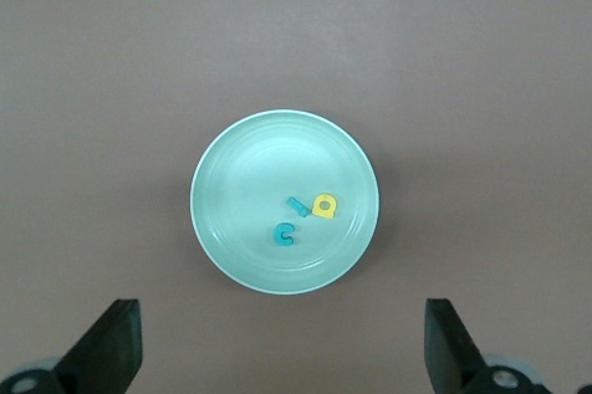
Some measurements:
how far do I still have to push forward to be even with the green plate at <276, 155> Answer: 0.361 meters.
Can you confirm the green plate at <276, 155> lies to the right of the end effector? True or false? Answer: False.
